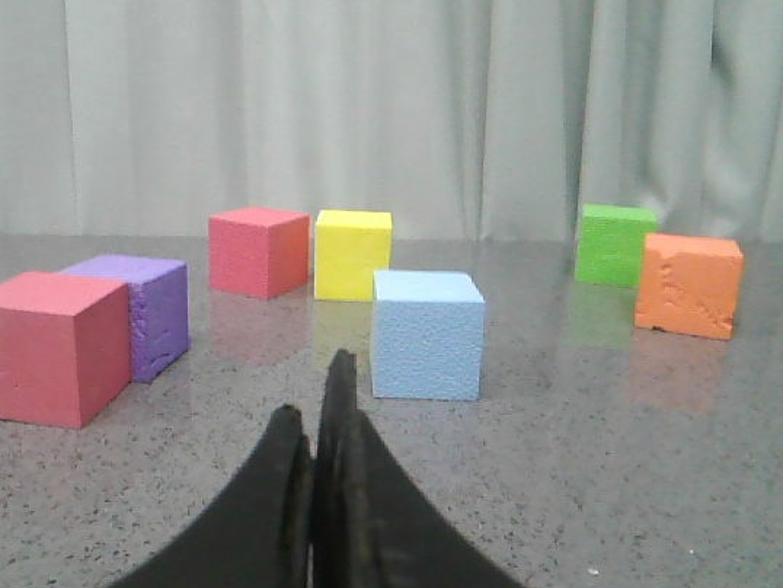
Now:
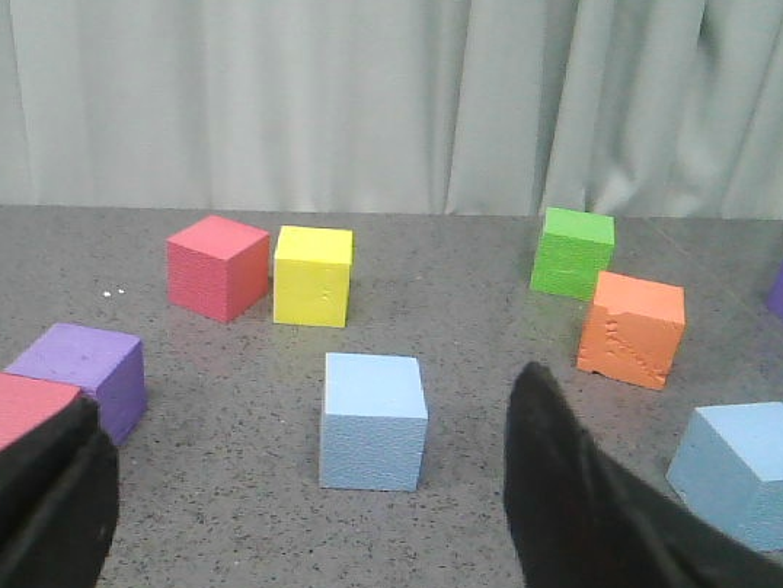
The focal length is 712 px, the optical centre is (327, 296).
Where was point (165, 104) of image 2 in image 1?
[207, 132]
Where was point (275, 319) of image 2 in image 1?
[317, 296]
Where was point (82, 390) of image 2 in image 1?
[128, 283]
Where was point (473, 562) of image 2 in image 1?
[549, 447]
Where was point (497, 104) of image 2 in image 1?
[523, 124]
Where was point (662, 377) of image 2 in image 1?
[728, 324]
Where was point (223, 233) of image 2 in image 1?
[264, 214]
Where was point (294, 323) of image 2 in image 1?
[336, 299]
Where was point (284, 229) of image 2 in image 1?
[324, 211]
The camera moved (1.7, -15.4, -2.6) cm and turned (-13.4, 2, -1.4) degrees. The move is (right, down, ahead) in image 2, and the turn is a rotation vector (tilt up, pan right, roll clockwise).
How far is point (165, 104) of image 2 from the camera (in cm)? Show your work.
Same point in image 1: (207, 132)
Lens distortion: small
Corrected for the turn = (207, 132) rotated by (13.4, -2, 1.4) degrees = (176, -62)
Shift in y = -62 − 104 = -166 px
Pixels from centre = -62 − 296 = -358 px
Depth = (focal length × move down − pixels from centre × move ahead) / shift = (712 × (-15.4) − (-358) × (-2.6)) / (-166) = (-10964.8 − 930.8) / (-166) = -11895.6 / (-166) = 71.7 cm
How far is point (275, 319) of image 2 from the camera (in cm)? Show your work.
Same point in image 1: (317, 296)
Lens distortion: small
Corrected for the turn = (317, 296) rotated by (13.4, -2, 1.4) degrees = (293, 126)
Shift in y = 126 − 319 = -193 px
Pixels from centre = 126 − 296 = -170 px
Depth = (focal length × move down − pixels from centre × move ahead) / shift = (712 × (-15.4) − (-170) × (-2.6)) / (-193) = (-10964.8 − 442) / (-193) = -11406.8 / (-193) = 59.1 cm
